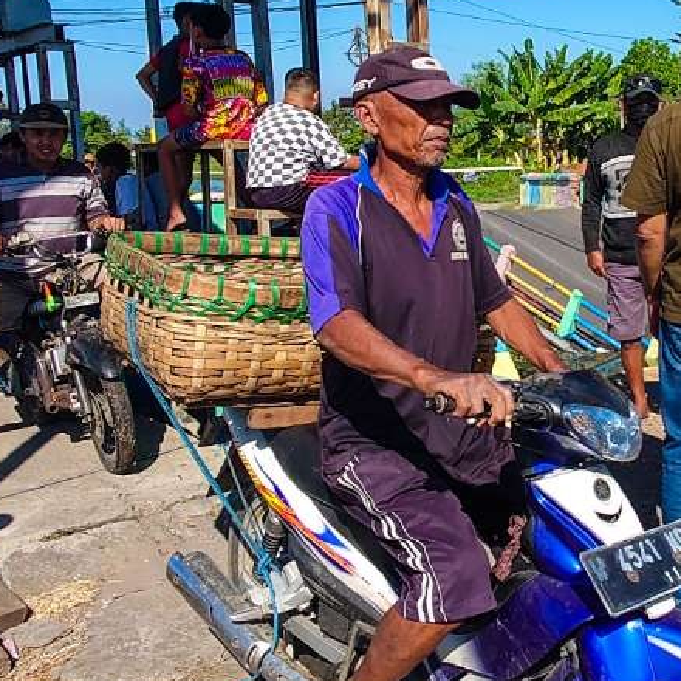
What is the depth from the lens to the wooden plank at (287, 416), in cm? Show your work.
Edges: (246, 419), (318, 414)
True size parallel to the image plane ≈ 22.8 cm
Size in pixels = sqrt((318 - 246)^2 + (419 - 414)^2) = 72 px
Focal length ≈ 1030 px
Distance = focal length * true size / size in pixels = 1030 * 22.8 / 72 = 326.2 cm
